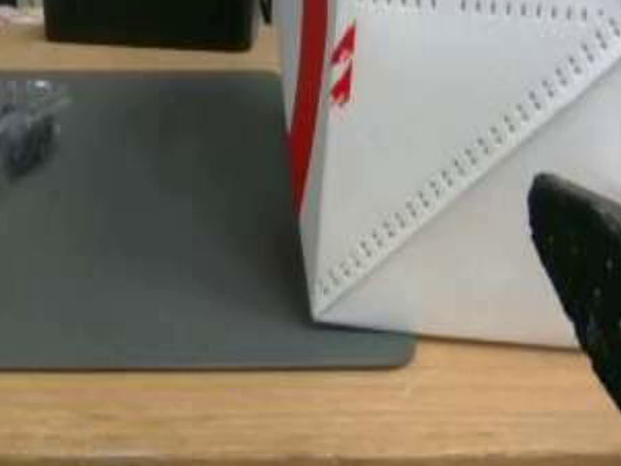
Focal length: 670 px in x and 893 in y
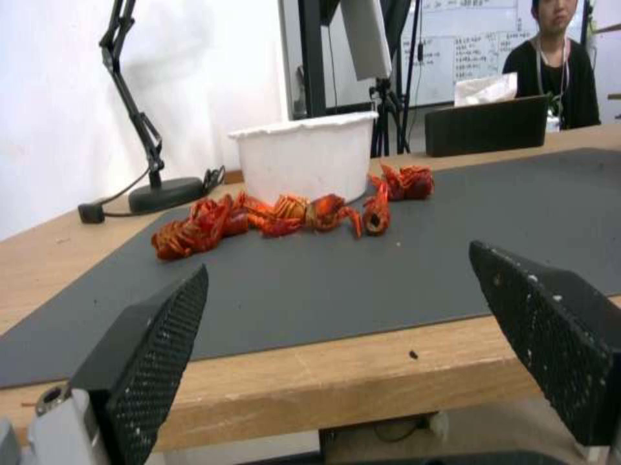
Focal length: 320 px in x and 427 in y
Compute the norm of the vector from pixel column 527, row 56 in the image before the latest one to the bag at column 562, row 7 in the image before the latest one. About 1.4 cm
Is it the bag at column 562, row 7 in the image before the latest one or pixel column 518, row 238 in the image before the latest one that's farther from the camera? Pixel column 518, row 238 in the image before the latest one
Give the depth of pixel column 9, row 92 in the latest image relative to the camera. About 74.7 cm
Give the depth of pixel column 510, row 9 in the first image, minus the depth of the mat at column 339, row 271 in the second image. -5.6 cm
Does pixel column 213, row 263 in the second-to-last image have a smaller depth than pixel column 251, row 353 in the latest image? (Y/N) N
